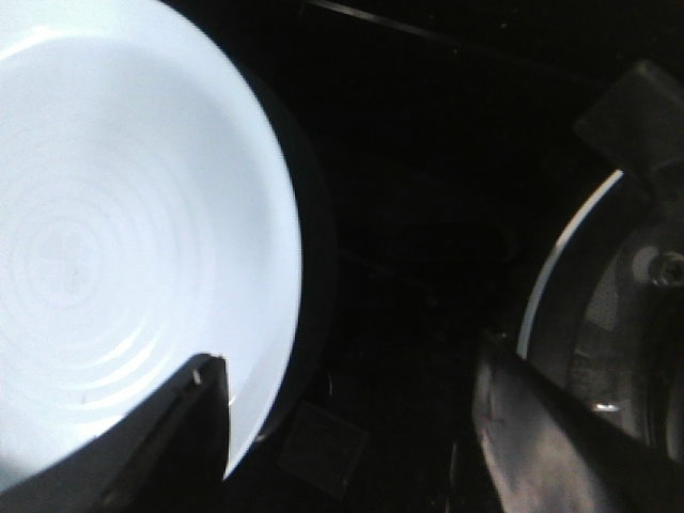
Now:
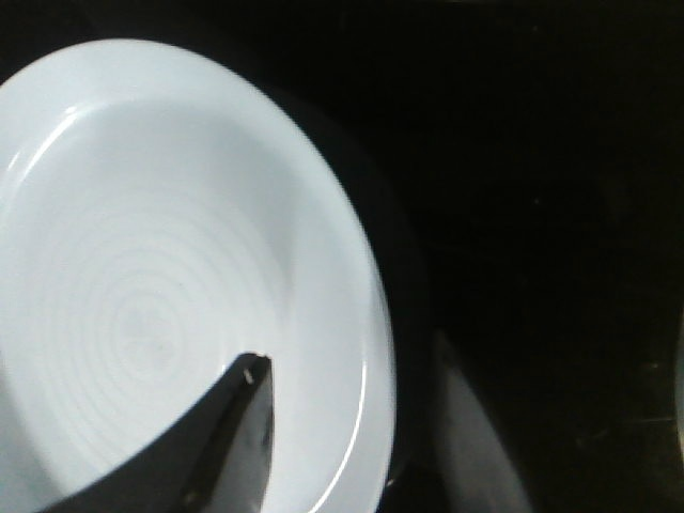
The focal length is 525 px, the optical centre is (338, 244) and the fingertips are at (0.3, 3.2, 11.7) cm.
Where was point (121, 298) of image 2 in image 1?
[40, 220]
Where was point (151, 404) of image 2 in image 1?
[53, 325]
